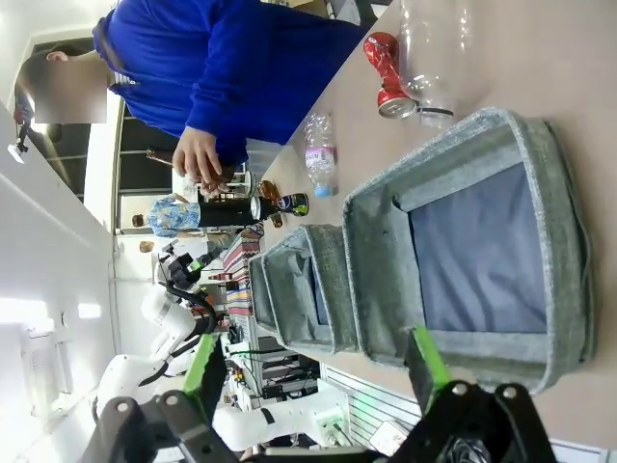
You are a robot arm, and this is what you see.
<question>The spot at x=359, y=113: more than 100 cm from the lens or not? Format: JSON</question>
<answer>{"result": false}</answer>
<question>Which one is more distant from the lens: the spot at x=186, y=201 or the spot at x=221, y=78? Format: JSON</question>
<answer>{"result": "spot at x=186, y=201"}</answer>
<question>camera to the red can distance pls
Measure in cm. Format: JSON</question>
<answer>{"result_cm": 42.4}</answer>
